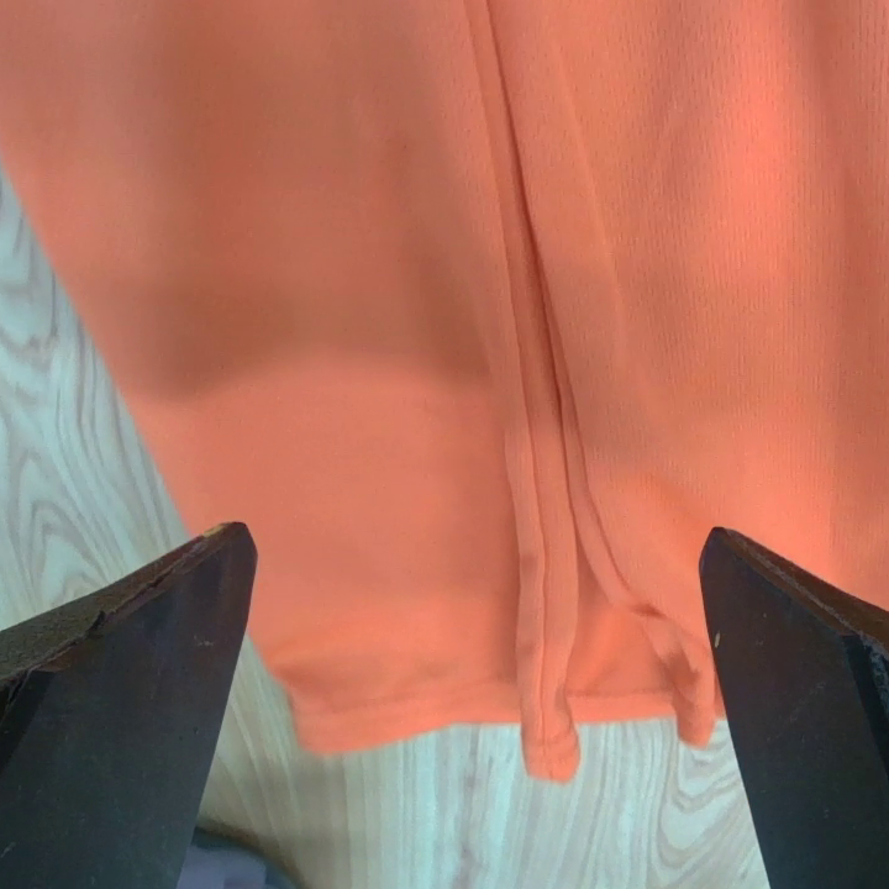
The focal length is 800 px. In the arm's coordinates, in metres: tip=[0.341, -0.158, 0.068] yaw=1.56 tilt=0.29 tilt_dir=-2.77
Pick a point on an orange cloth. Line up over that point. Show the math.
Orange cloth: at (545, 273)
Where the gripper would land: (504, 404)
Offset right in the image ≈ 0.008 m
Offset up in the image ≈ 0.033 m
Image right, in the arm's axes = (cos(yaw), sin(yaw)) = (cos(1.56), sin(1.56)) = (0.011, 1.000)
Image up, in the arm's axes = (-sin(yaw), cos(yaw)) = (-1.000, 0.011)
Move = offset right × image right + offset up × image up = 0.008 × (0.011, 1.000) + 0.033 × (-1.000, 0.011) = (-0.033, 0.008) m
New position = tip + move = (0.341, -0.158) + (-0.033, 0.008) = (0.308, -0.150) m
Distance to move = √((-0.033)² + 0.008²) = 0.034 m
Lined up before moving (within 0.02 m)? 0.034 ≥ 0.02, so no
